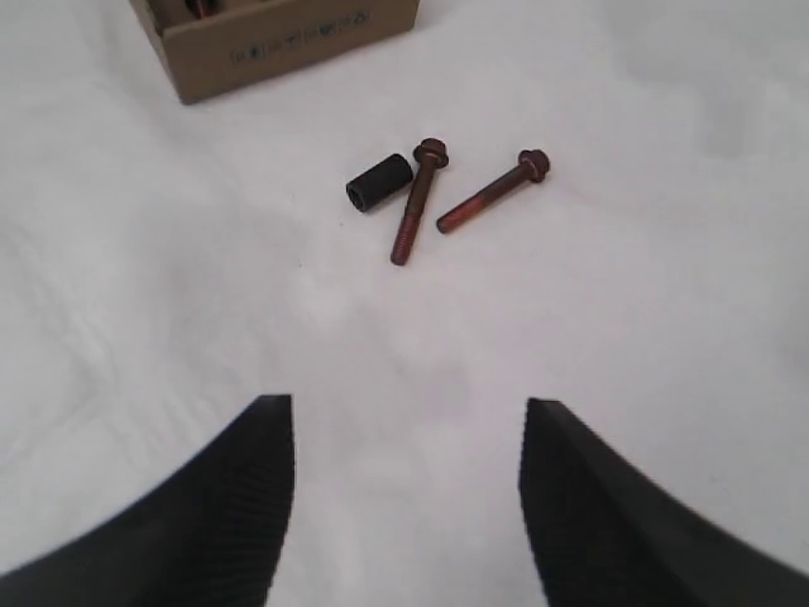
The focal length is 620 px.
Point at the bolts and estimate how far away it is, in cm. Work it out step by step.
Position in the image: (413, 201)
Edges: (408, 259), (434, 140)
Span in the image = √((434 − 408)² + (259 − 140)²) = 122 px
Real span ≈ 6.4 cm
Distance from the camera = focal length × real span ÷ span in the image = 620 × 6.4 ÷ 122 = 32.5 cm
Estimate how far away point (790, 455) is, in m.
0.293
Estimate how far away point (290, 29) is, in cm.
32.4
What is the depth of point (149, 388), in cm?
27.5
